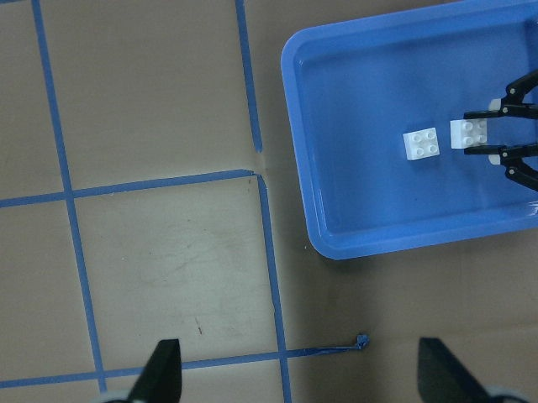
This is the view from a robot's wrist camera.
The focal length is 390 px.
left/right shift for the white block @ (468, 133): Right: 20.7 centimetres
required vertical gripper shift to the white block @ (468, 133), wrist frame: Up: 10.6 centimetres
axial distance tip to the white block @ (468, 133): 28.3 centimetres
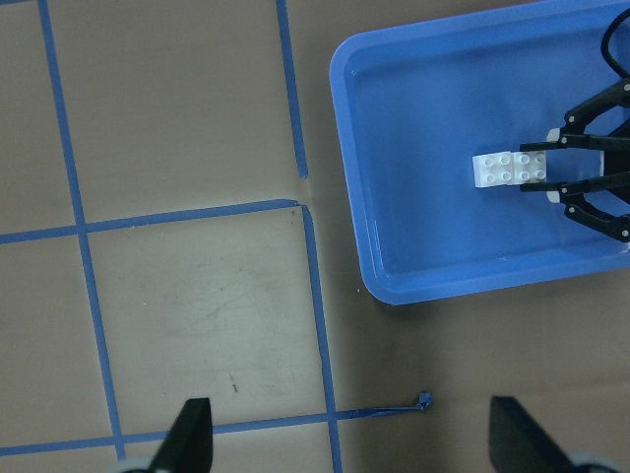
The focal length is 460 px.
left/right shift for the tray @ (443, 247): Right: 12.0 centimetres
required vertical gripper shift to the tray @ (443, 247), wrist frame: Up: 1.3 centimetres
axial distance tip to the tray @ (443, 247): 32.3 centimetres
